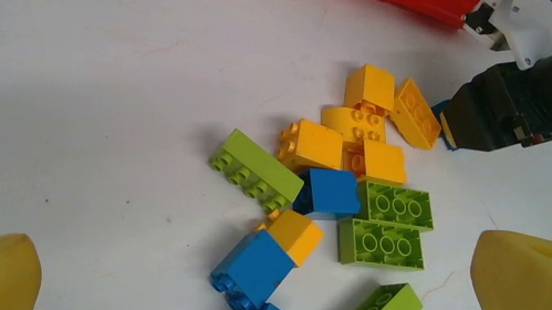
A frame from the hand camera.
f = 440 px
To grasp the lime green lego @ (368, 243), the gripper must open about 1.1 inches.
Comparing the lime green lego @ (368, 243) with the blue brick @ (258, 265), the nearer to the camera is the blue brick.
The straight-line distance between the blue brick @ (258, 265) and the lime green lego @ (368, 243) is 4.1 inches.
